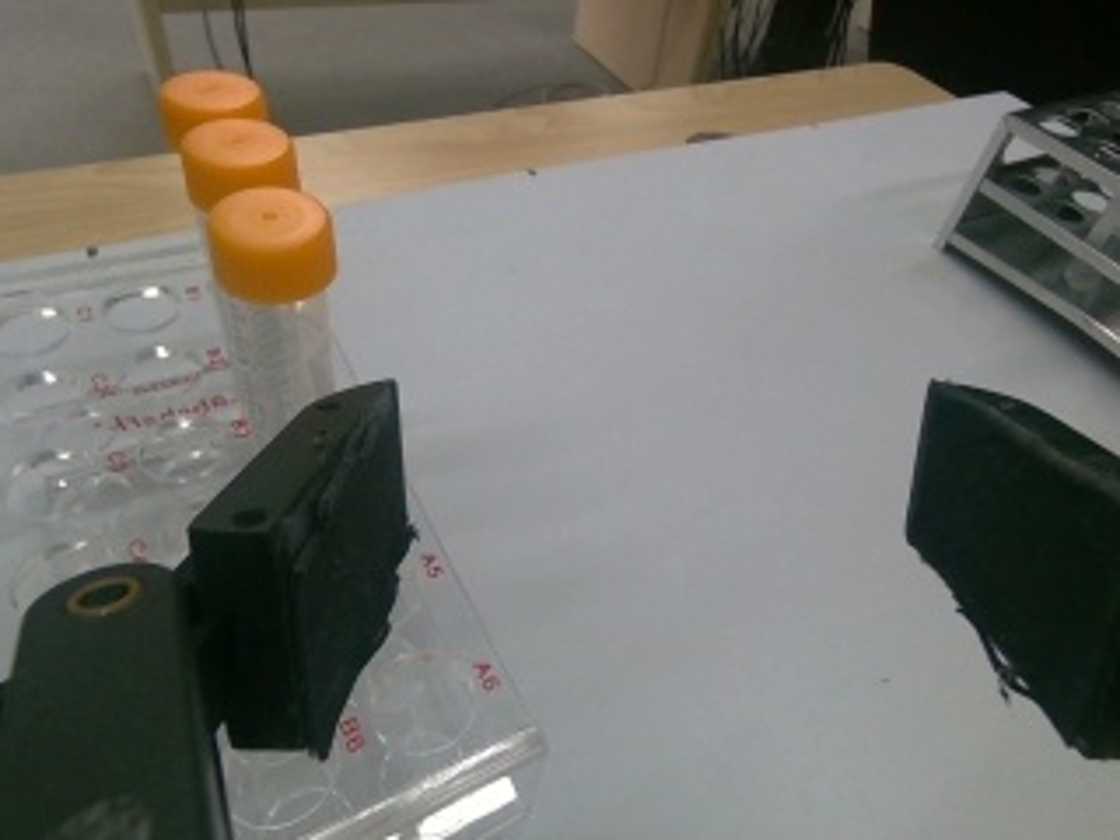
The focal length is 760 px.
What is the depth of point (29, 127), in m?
1.555
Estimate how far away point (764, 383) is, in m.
0.304
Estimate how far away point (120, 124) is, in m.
1.611
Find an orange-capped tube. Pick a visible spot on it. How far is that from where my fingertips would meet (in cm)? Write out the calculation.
Where the fingertips would meet: at (644, 470), depth ≈ 11.4 cm
Orange-capped tube: at (267, 229), depth ≈ 13.1 cm
Ahead = object depth - fingertip depth = 13.1 - 11.4 = 1.7 cm
Right of the fingertips ≈ -6.3 cm
Down from the fingertips ≈ -4.0 cm
Straight-line distance = sqrt(ahead^2 + right^2 + down^2) = sqrt(1.7^2 + (-6.3)^2 + (-4.0)^2) = 7.7 cm
